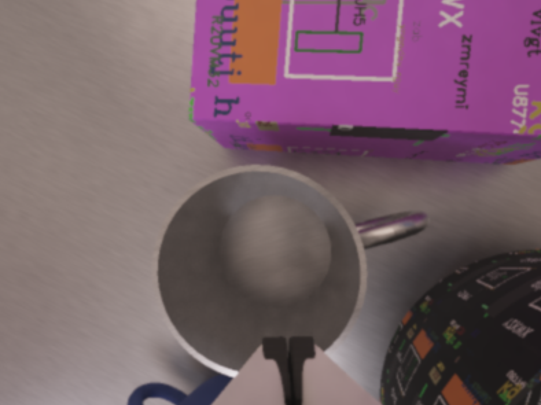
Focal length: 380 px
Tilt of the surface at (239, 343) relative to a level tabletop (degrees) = 86
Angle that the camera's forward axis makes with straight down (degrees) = 6
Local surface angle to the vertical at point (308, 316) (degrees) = 4
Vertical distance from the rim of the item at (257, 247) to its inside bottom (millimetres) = 98
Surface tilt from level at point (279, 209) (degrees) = 0
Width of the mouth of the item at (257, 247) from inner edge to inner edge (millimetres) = 92
